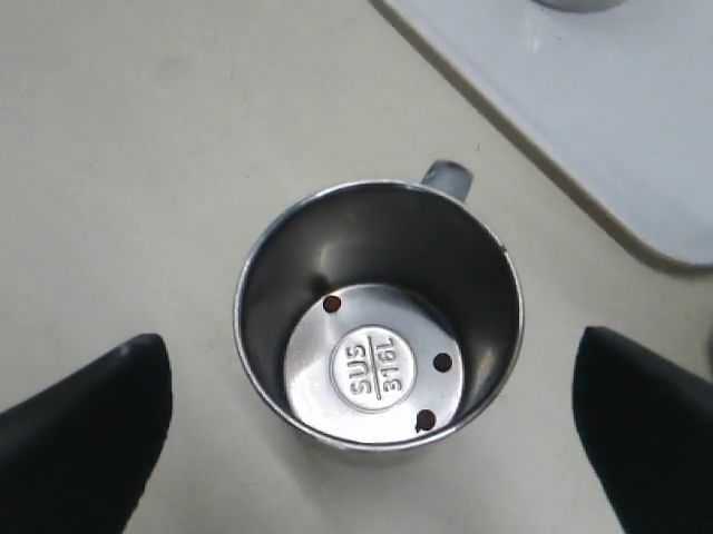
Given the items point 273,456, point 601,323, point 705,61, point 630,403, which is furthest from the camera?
point 705,61

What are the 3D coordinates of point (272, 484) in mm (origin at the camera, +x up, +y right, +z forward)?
(-92, -32, 211)

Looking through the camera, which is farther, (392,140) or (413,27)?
(413,27)

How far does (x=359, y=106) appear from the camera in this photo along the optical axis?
0.307 m

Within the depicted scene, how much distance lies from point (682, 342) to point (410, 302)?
4.69 inches

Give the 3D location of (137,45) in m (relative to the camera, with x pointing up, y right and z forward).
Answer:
(0.118, -0.129, 0.328)

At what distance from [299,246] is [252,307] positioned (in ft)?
0.101

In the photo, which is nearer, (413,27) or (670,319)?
(670,319)

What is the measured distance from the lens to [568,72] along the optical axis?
0.317 meters

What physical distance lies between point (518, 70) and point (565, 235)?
0.356 ft

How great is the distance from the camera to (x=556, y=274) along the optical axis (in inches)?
10.10

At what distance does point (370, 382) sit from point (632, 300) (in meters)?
0.126

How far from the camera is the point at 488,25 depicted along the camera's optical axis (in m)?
0.336

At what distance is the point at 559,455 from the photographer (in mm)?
217

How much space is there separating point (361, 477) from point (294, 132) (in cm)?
17.6

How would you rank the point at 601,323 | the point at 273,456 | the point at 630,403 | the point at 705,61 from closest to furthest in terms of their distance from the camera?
1. the point at 630,403
2. the point at 273,456
3. the point at 601,323
4. the point at 705,61

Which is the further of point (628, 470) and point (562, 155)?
point (562, 155)

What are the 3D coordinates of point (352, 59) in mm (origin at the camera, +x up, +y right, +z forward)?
(110, -2, 325)

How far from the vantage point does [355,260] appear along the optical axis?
22.5cm

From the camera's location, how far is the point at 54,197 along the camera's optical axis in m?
0.275

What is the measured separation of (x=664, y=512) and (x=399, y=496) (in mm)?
136

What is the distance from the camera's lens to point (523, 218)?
0.891ft

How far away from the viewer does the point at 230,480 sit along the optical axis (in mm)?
212
